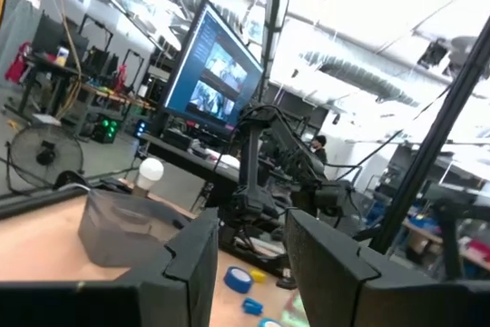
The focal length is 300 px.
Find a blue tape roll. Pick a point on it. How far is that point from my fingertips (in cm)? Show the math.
Where the fingertips would meet: at (250, 218), depth: about 11.0 cm
Blue tape roll: at (237, 277), depth: about 60.7 cm
Ahead = object depth - fingertip depth = 60.7 - 11.0 = 49.7 cm
Right of the fingertips: about 2.0 cm
Down from the fingertips: about 21.0 cm
Total distance = sqrt(ahead^2 + right^2 + down^2) = sqrt(49.7^2 + 2.0^2 + 21.0^2) = 54.0 cm
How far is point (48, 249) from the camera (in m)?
0.46
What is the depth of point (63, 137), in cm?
240.0
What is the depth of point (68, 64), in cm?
423.0
